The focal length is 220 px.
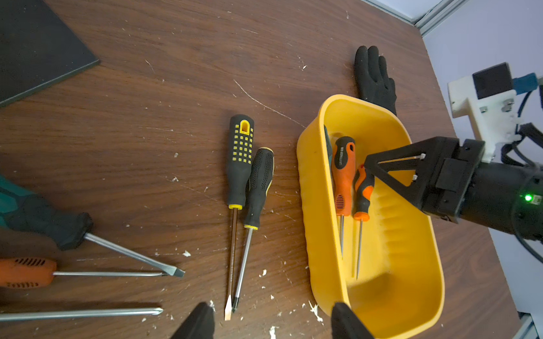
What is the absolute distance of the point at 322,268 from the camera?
0.720 ft

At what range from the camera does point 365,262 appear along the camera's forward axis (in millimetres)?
292

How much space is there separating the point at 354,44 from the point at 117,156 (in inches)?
17.70

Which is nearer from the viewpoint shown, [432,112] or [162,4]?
[162,4]

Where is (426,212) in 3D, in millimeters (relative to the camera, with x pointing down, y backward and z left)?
(42, -222, -157)

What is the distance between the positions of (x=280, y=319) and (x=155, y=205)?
16.4 cm

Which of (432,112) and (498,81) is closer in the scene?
(498,81)

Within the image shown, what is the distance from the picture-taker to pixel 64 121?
185mm

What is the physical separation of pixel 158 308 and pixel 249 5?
371 mm

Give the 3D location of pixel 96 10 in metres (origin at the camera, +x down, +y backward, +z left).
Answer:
(-0.147, -0.224, 0.174)

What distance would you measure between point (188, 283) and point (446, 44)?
0.79 meters

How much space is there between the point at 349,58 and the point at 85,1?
388 millimetres

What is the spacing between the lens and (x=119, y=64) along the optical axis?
0.722 feet

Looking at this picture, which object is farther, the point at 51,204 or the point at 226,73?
the point at 226,73

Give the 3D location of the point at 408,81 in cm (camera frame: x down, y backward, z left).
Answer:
(-18.7, -51.8, -31.8)

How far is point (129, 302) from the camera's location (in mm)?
169

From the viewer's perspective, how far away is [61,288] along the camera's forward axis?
15.3 cm

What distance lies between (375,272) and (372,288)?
21mm

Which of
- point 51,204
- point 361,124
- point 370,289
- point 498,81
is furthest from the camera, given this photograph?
point 361,124

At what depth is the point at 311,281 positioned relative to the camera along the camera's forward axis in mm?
239

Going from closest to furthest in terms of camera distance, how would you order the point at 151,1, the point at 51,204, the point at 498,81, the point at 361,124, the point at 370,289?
the point at 51,204 < the point at 498,81 < the point at 151,1 < the point at 370,289 < the point at 361,124

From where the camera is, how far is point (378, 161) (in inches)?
10.39

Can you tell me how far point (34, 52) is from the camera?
186mm
